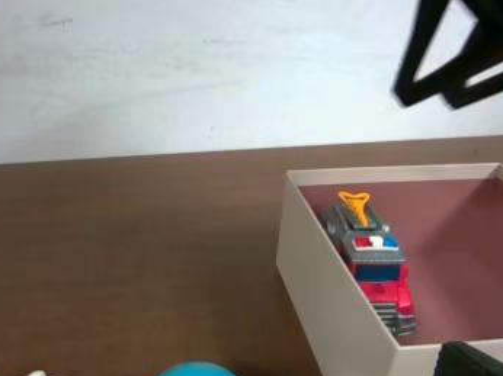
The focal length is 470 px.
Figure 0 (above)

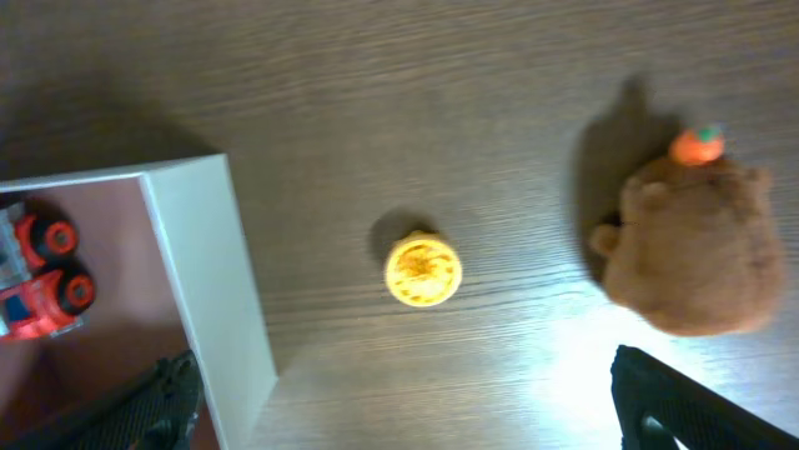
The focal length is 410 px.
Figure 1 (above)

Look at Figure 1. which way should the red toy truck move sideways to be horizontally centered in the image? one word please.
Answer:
Right.
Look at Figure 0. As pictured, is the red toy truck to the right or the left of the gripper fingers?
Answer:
Right.
